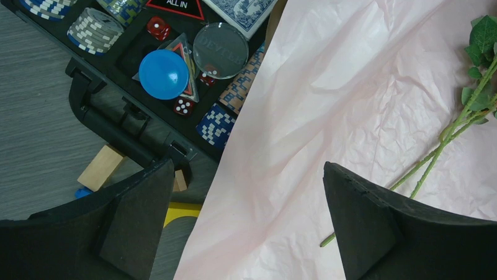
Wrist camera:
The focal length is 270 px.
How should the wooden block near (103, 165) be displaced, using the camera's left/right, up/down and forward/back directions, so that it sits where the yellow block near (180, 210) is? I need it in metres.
0.080 right, 0.055 down and 0.019 forward
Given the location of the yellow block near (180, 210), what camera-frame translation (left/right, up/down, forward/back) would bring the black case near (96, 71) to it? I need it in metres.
0.070 right, 0.152 down and 0.051 forward
